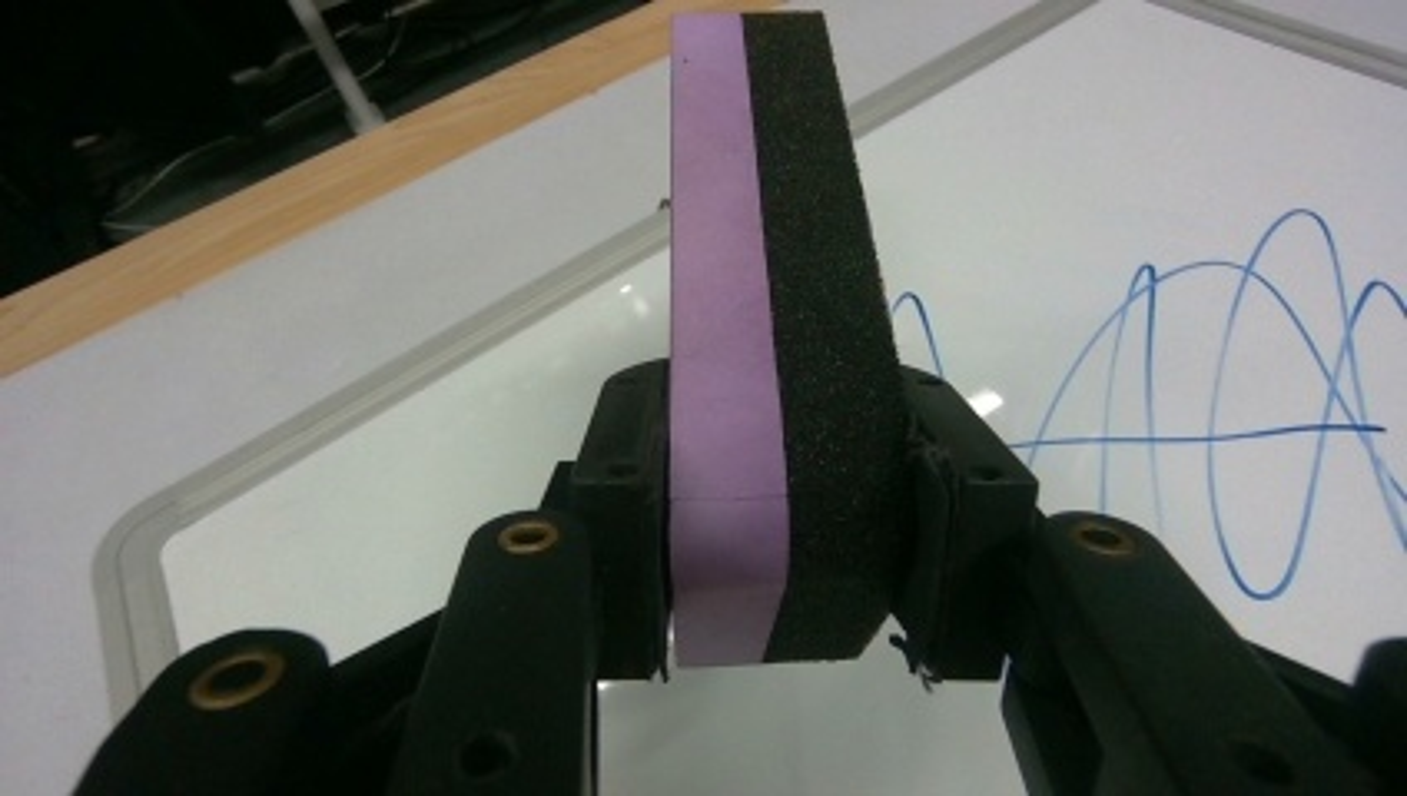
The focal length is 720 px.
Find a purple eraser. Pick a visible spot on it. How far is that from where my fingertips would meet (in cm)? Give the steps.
Where the fingertips would meet: pixel (765, 446), depth ~ 11.4 cm
Purple eraser: pixel (731, 522), depth ~ 7.3 cm
Forward = object depth - fingertip depth = 7.3 - 11.4 = -4.1 cm
Right of the fingertips ~ -0.7 cm
Down from the fingertips ~ 0.5 cm
Distance = sqrt(forward**2 + right**2 + down**2) = sqrt((-4.1)**2 + (-0.7)**2 + 0.5**2) = 4.2 cm
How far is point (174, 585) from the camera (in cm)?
19.9
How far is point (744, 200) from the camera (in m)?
0.089
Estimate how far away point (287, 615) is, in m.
0.189
